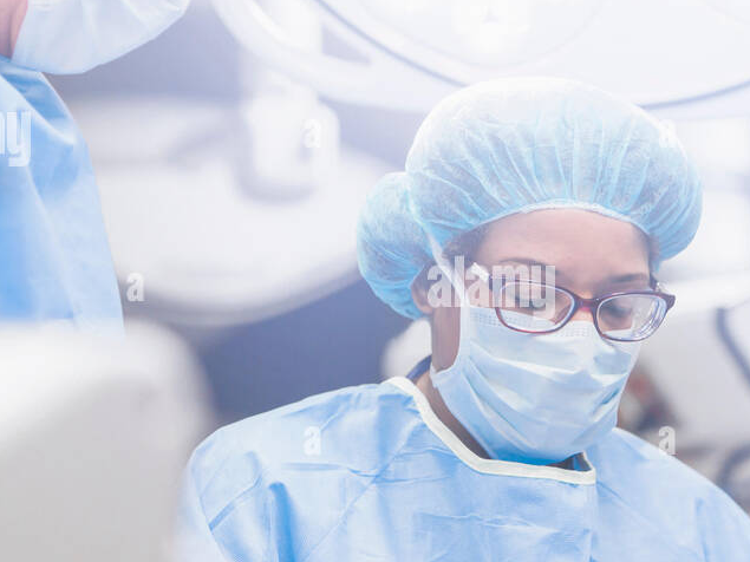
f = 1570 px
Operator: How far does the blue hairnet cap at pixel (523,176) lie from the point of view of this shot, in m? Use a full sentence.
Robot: The distance from the camera to the blue hairnet cap at pixel (523,176) is 1.151 meters.
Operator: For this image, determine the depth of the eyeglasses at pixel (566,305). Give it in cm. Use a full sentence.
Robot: The eyeglasses at pixel (566,305) is at a depth of 115.5 centimeters.
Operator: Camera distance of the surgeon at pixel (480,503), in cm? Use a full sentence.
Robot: Along the camera's viewing axis, the surgeon at pixel (480,503) is 115.8 centimeters out.
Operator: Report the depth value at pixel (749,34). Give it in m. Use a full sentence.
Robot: Pixel (749,34) appears at a camera distance of 1.216 meters.
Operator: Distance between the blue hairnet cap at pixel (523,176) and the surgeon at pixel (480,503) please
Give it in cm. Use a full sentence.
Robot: The Euclidean distance from the blue hairnet cap at pixel (523,176) to the surgeon at pixel (480,503) measures 24.3 centimeters.
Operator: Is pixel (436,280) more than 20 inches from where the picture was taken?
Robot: yes
